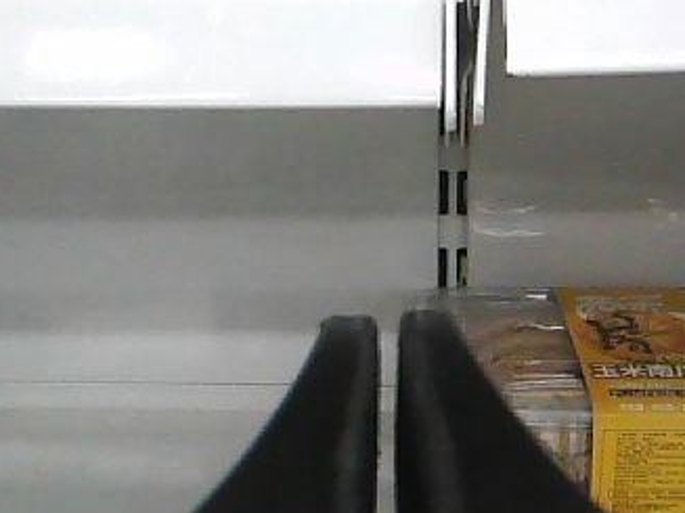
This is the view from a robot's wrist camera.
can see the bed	N
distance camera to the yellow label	46.9 centimeters
